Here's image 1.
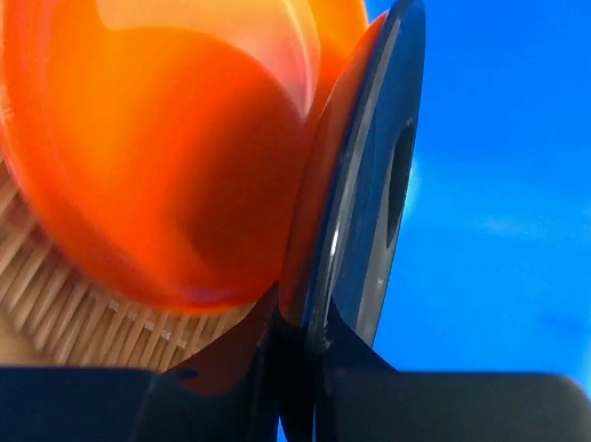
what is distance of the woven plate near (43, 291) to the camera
0.118 metres
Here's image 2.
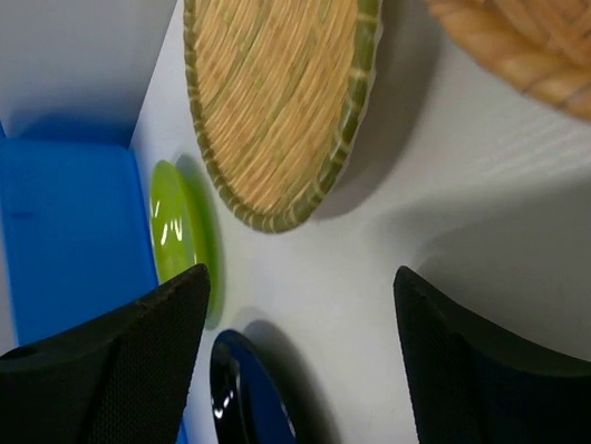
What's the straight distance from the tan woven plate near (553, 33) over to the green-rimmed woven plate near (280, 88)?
0.132 metres
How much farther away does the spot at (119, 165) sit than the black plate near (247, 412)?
0.252 metres
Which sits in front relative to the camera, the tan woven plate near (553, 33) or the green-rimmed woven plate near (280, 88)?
the tan woven plate
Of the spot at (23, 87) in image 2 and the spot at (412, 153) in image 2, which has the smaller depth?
the spot at (412, 153) in image 2
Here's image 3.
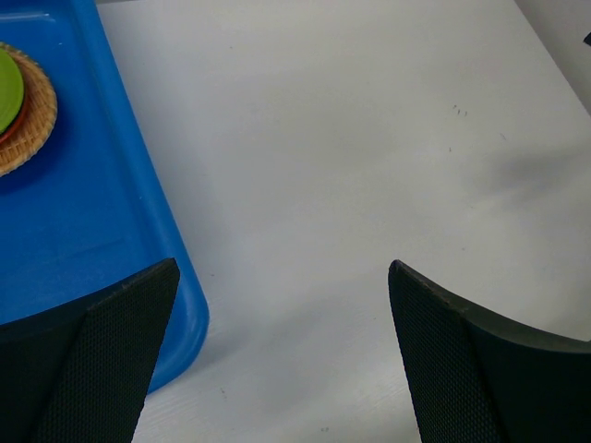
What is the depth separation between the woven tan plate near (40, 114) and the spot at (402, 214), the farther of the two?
0.130 metres
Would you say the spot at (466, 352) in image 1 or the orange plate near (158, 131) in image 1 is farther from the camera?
the spot at (466, 352) in image 1
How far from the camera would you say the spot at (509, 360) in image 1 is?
0.206 metres
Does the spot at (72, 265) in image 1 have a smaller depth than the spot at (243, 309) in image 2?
yes
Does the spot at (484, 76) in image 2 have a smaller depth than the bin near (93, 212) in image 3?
yes
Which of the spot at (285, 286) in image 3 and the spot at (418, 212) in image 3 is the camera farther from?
the spot at (418, 212) in image 3
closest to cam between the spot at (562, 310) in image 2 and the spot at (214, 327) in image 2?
the spot at (562, 310) in image 2
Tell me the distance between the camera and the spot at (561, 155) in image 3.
0.632 metres
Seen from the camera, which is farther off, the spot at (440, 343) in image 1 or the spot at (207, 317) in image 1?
the spot at (440, 343) in image 1
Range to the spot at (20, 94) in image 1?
0.103 metres
